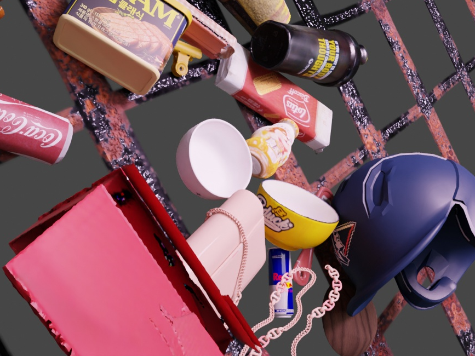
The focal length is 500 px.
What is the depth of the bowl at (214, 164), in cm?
66.3
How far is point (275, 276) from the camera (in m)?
0.683
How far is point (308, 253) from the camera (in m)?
0.744
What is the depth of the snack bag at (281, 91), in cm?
78.8
